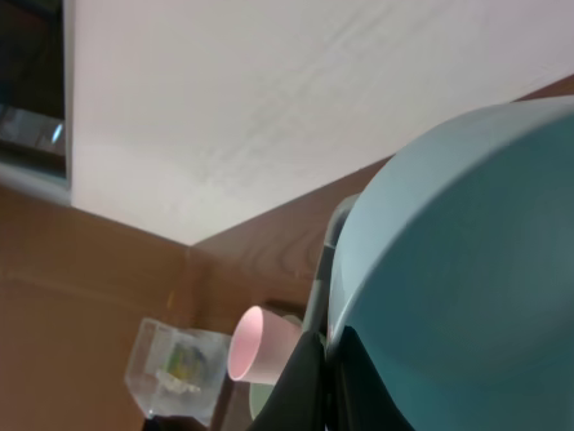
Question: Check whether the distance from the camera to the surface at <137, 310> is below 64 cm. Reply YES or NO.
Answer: NO

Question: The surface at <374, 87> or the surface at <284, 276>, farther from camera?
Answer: surface at <284, 276>

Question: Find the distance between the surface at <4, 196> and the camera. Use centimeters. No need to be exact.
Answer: 118

